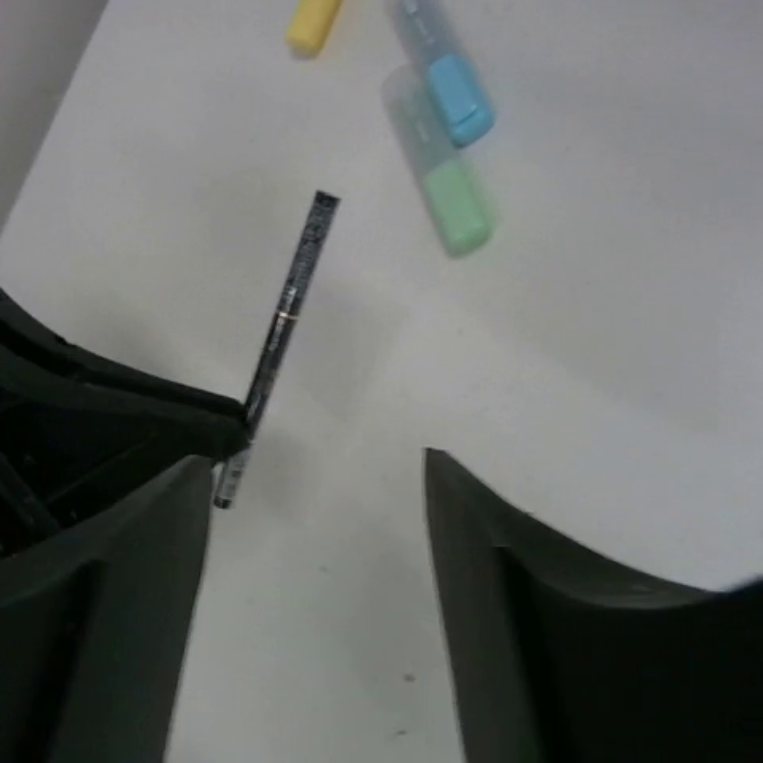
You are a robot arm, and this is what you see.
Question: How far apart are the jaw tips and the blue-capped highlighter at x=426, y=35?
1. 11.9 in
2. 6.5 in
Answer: 1

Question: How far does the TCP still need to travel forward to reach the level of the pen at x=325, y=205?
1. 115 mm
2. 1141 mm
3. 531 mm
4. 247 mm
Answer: 1

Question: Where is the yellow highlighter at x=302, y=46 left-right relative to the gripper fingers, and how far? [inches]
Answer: 0.7 in left.

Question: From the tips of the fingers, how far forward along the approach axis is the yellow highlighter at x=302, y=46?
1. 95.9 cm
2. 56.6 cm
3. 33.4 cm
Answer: 3

